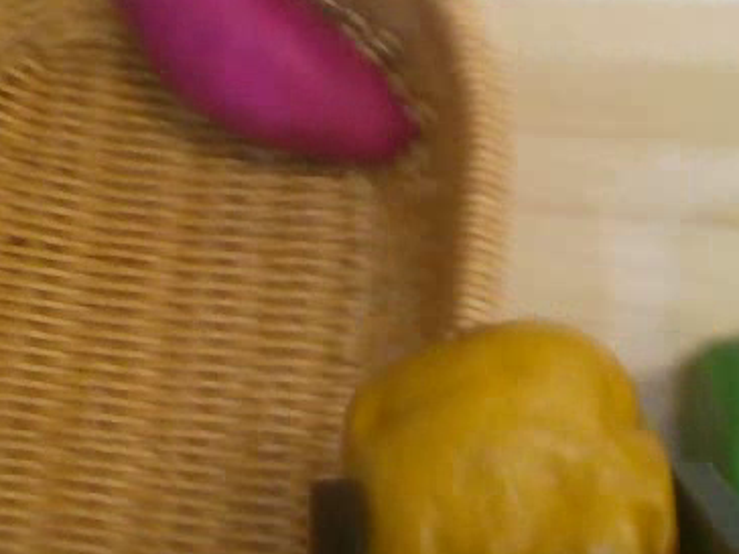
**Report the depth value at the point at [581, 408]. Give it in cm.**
17.4cm.

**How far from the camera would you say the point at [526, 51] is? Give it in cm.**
37.4cm.

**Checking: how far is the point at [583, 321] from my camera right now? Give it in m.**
0.354m.

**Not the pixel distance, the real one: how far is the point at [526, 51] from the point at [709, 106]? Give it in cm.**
5.5cm.

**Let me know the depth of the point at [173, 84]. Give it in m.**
0.376m.

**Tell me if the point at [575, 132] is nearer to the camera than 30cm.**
No.

